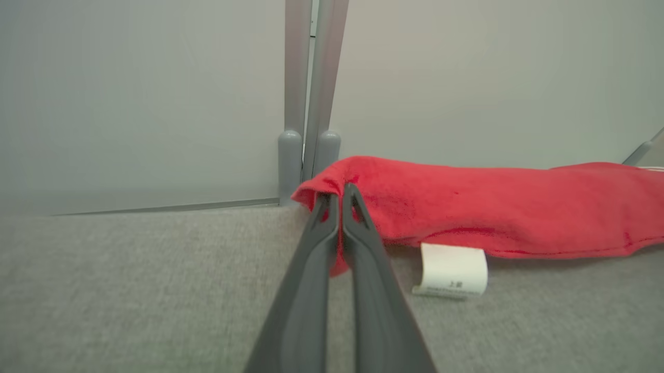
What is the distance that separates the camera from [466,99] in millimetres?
448

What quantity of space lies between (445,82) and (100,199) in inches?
25.20

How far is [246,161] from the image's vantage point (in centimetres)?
45.2

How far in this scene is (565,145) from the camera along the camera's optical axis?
581 mm

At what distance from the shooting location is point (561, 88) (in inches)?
18.33

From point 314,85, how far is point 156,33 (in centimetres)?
20.9

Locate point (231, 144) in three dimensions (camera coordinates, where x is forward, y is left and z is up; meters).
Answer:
(0.424, 0.170, 0.056)

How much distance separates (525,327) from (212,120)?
1.382 ft

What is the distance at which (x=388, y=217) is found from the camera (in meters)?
0.144

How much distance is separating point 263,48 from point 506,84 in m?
0.414

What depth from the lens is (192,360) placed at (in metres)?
0.083

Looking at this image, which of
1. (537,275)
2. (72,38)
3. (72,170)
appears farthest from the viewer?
(72,170)

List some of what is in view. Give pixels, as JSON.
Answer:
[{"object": "red garment", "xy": [493, 207]}, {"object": "white label", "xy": [452, 269]}]

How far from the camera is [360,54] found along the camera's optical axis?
14.32 inches

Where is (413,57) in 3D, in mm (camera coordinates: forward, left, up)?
(379, -122, 181)

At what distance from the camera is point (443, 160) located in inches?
21.38

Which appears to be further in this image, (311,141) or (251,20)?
(311,141)

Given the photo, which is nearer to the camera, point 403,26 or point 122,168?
point 403,26
